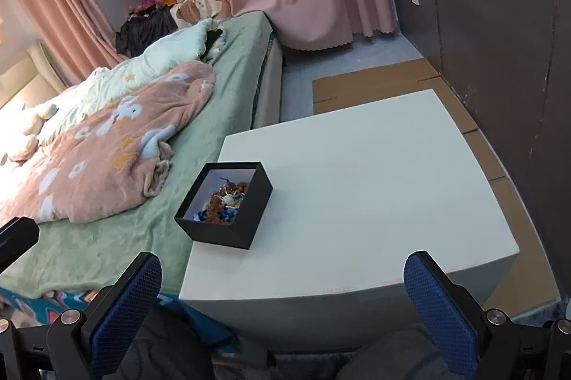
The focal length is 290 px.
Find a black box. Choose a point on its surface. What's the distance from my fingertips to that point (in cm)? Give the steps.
Where the fingertips would meet: at (283, 252), depth ≈ 12.9 cm
Black box: at (238, 233), depth ≈ 36.2 cm
Forward = object depth - fingertip depth = 36.2 - 12.9 = 23.3 cm
Right of the fingertips ≈ -5.5 cm
Down from the fingertips ≈ 4.2 cm
Distance = sqrt(forward^2 + right^2 + down^2) = sqrt(23.3^2 + (-5.5)^2 + 4.2^2) = 24.3 cm
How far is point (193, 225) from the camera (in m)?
0.384
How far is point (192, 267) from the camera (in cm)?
39.0
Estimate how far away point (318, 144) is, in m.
0.492
